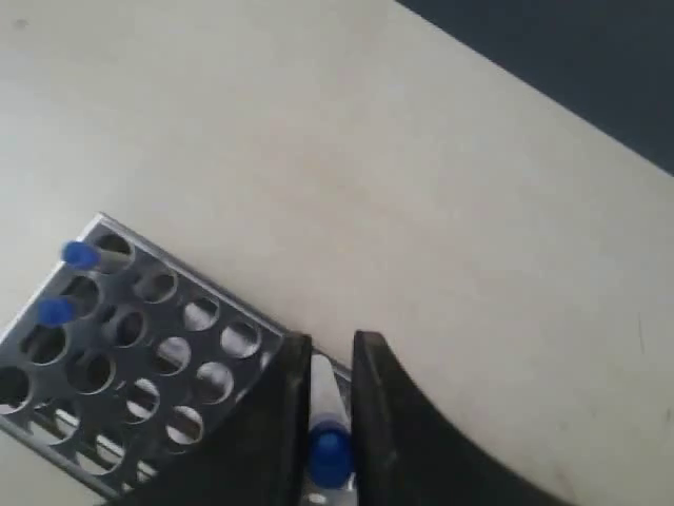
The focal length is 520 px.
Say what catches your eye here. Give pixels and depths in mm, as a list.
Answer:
- rack [137,370]: 253 mm

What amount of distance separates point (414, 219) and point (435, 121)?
0.088m

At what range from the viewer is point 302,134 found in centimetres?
40.2

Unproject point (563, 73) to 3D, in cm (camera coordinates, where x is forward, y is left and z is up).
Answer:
(46.7, -20.3, 14.0)

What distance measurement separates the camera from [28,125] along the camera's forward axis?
371 mm

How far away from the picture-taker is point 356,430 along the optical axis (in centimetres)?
10.7

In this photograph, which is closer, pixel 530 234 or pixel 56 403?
pixel 56 403

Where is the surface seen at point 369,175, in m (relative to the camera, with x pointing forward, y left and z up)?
(0.401, -0.026, 0.043)

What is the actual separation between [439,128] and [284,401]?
36.7 cm

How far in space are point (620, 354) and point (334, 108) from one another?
287 millimetres

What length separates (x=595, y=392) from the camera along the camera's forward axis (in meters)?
0.380

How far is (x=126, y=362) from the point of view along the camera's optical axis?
0.829 ft

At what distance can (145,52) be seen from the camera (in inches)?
15.80

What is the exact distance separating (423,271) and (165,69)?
249 mm

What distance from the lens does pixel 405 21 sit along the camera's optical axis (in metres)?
0.447

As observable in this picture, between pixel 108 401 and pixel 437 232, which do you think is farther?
pixel 437 232

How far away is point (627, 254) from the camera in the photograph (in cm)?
41.6

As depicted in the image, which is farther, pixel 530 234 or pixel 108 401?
pixel 530 234
